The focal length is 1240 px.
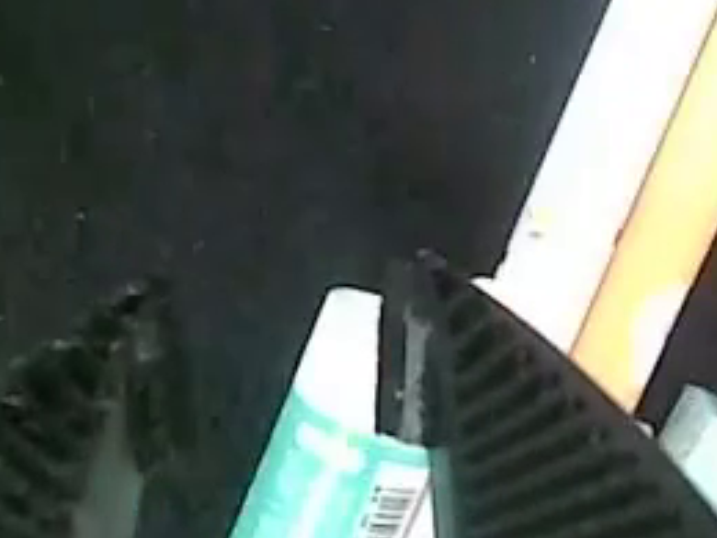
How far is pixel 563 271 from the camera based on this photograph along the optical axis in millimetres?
150

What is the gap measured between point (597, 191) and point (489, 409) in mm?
46

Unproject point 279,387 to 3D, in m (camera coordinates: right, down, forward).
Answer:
(-0.010, 0.015, 0.164)

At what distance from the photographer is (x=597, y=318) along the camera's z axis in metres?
0.154

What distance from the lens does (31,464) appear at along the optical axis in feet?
0.346

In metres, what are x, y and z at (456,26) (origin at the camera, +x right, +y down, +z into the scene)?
(0.012, -0.030, 0.154)

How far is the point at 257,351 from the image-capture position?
0.533 feet

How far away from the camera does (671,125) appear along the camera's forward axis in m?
0.150

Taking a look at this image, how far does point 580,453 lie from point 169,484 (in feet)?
0.243

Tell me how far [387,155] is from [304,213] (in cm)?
1.3

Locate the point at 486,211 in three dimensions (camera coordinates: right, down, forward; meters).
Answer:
(0.016, -0.007, 0.159)

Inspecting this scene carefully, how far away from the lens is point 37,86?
6.06 inches

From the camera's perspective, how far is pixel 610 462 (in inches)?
4.18

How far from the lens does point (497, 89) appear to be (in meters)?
0.156

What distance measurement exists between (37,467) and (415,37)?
75 mm

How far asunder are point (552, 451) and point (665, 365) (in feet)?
0.202

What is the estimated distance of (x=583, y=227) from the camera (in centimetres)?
14.9
